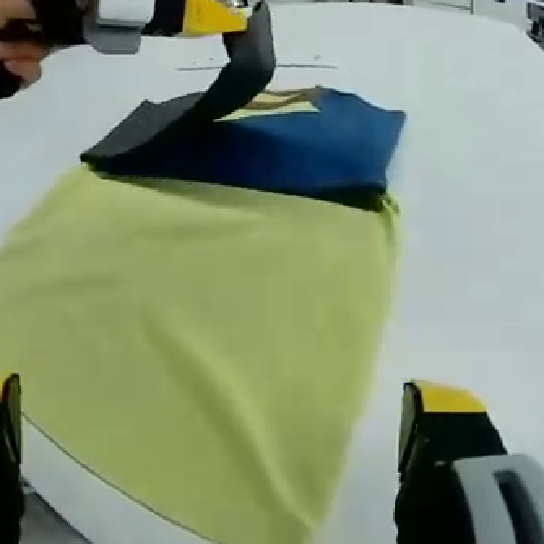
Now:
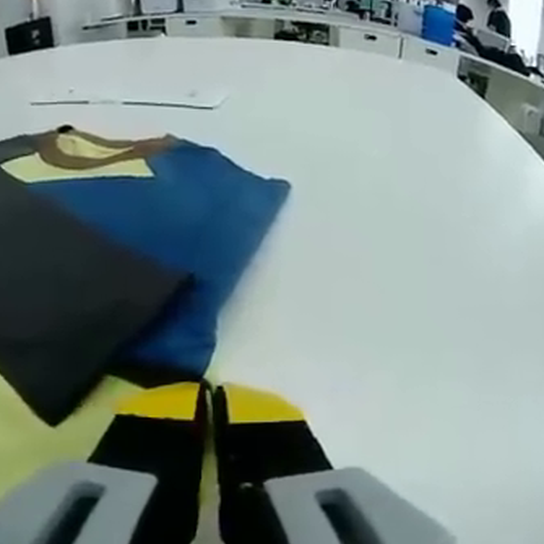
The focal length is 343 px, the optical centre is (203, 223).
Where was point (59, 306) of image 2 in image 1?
[296, 177]
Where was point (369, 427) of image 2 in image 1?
[466, 222]
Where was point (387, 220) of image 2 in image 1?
[464, 133]
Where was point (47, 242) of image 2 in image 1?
[270, 150]
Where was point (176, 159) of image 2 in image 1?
[330, 101]
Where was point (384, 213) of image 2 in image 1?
[461, 130]
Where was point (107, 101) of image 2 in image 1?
hidden
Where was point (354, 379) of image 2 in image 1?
[455, 202]
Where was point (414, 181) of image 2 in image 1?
[480, 111]
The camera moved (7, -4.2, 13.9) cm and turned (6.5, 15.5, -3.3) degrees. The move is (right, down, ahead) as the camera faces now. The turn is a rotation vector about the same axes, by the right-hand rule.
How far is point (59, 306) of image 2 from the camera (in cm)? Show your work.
Same point in image 1: (296, 177)
Lens distortion: too large to triangulate
Estimated depth ≈ 14.8 cm
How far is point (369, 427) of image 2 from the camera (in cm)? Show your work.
Same point in image 1: (466, 222)
Lens distortion: too large to triangulate
Estimated depth ≈ 10.0 cm
